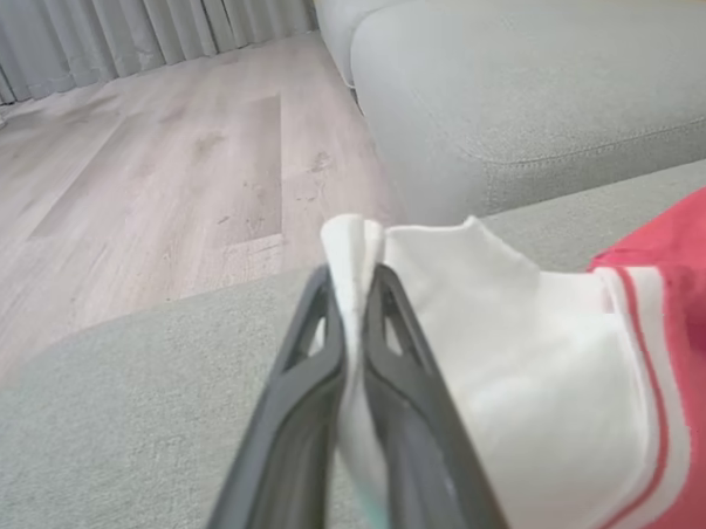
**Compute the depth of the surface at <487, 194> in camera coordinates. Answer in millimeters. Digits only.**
603

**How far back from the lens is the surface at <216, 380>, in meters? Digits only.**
0.333

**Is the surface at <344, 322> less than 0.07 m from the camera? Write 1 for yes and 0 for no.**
0

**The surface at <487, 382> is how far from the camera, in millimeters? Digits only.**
110

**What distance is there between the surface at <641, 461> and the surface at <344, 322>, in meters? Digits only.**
0.071

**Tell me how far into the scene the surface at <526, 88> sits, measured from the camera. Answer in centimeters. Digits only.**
67.8

